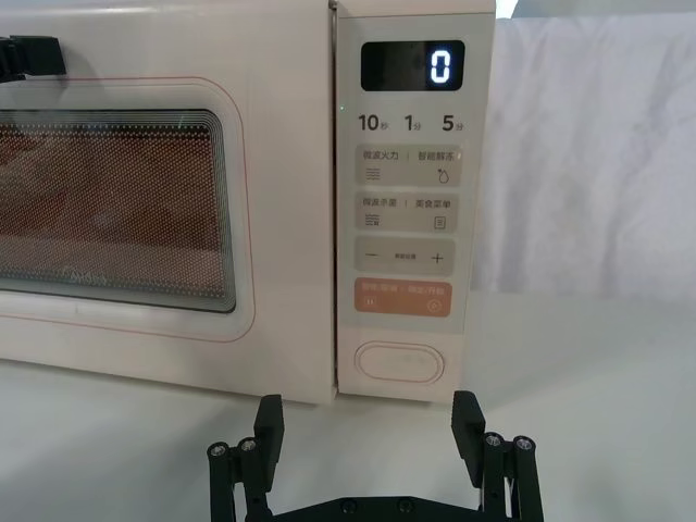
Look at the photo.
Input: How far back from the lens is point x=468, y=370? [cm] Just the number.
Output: 34.7
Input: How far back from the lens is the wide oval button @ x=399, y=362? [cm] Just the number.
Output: 27.8
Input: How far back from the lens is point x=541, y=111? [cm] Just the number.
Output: 49.9
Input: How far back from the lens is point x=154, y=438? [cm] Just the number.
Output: 26.8
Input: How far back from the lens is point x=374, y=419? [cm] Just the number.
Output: 29.0
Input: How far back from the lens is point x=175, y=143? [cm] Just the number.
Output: 25.9
